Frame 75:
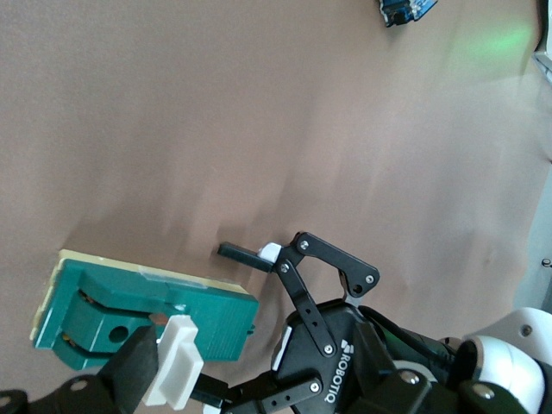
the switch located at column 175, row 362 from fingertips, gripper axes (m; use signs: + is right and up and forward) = [-0.033, -0.004, -0.022]
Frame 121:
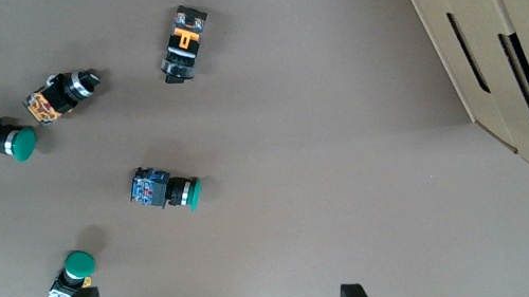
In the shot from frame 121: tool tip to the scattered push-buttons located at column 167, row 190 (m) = 0.331
